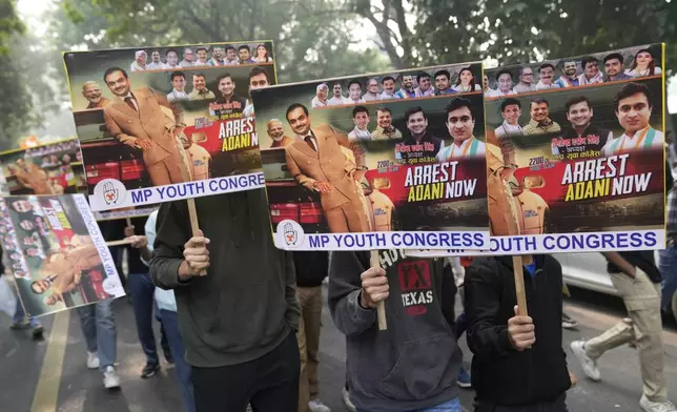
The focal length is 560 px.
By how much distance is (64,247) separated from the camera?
3.70 meters

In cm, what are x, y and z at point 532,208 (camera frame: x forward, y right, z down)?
(212, 73, 1)

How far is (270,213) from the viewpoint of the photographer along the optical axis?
7.38 ft

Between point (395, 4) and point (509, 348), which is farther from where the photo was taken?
point (395, 4)

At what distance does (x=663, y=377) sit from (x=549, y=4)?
184 inches

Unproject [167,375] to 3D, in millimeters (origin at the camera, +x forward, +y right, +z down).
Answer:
(5441, -1651, 1641)

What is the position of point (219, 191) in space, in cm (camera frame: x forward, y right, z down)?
(240, -51, -6)

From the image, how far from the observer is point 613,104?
2.00 m

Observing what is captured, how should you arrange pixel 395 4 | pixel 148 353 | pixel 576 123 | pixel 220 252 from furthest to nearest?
pixel 395 4
pixel 148 353
pixel 220 252
pixel 576 123

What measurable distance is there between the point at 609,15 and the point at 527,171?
5557mm

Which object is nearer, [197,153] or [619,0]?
[197,153]

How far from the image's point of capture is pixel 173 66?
2.35 metres

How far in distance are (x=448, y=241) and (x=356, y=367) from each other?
66cm

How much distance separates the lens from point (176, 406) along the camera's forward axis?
473 cm

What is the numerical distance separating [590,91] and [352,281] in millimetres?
1151

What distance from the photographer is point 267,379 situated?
253cm

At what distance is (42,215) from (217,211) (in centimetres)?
187

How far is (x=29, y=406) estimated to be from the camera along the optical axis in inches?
200

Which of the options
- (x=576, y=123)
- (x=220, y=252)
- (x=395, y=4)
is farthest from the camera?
(x=395, y=4)

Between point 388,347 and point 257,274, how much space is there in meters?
0.70

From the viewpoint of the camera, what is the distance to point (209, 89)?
2402mm

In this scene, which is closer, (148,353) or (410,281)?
(410,281)

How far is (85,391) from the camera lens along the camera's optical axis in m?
5.23
